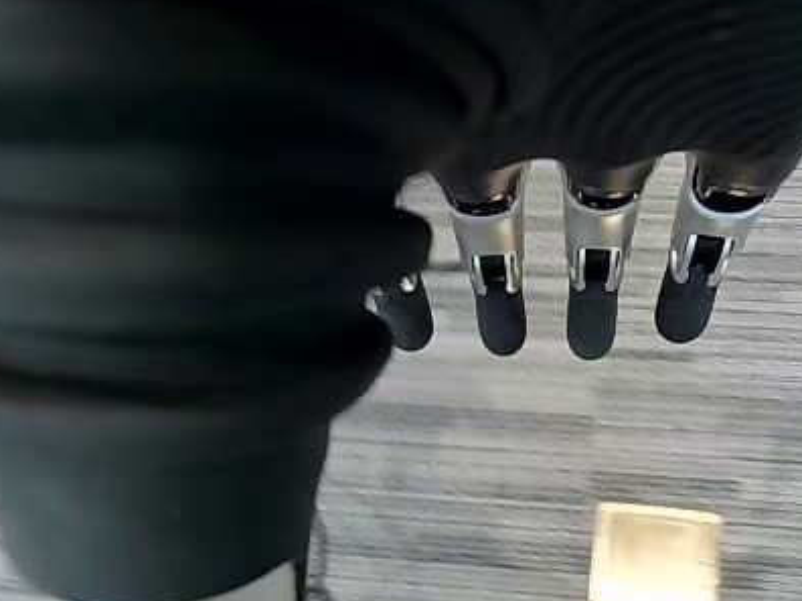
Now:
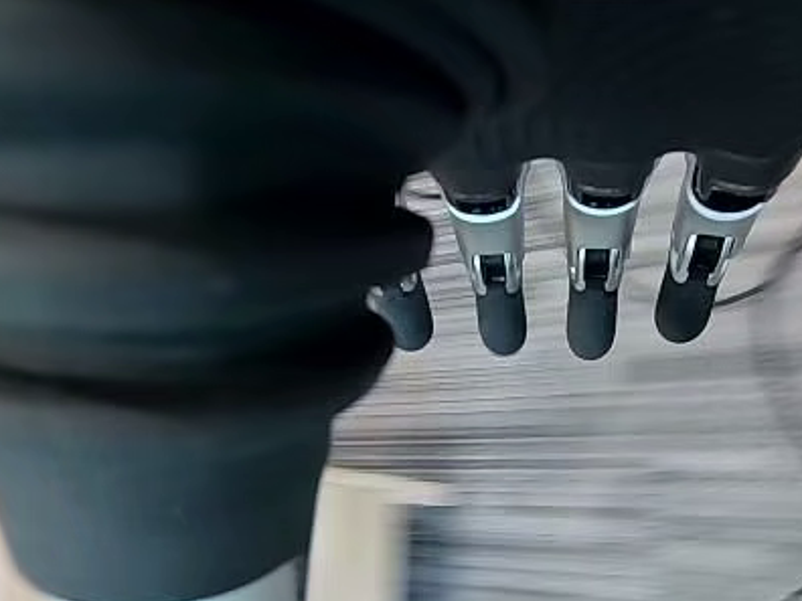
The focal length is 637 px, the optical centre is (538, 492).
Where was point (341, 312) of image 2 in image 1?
on the gripper
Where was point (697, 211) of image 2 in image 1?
on the gripper
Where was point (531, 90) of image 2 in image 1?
on the gripper
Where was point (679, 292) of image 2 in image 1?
on the gripper
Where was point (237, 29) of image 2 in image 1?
on the gripper
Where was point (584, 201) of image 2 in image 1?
on the gripper
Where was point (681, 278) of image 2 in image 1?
on the gripper
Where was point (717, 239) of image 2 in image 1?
on the gripper
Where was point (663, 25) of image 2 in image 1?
on the gripper
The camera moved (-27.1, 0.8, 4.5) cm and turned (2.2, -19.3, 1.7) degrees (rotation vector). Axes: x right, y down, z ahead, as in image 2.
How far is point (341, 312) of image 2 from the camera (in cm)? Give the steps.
In image 1: it moves with the camera, so can't triangulate
Estimated depth ≈ 6.0 cm
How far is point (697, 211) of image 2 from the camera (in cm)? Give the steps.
In image 1: it moves with the camera, so can't triangulate
Estimated depth ≈ 13.1 cm
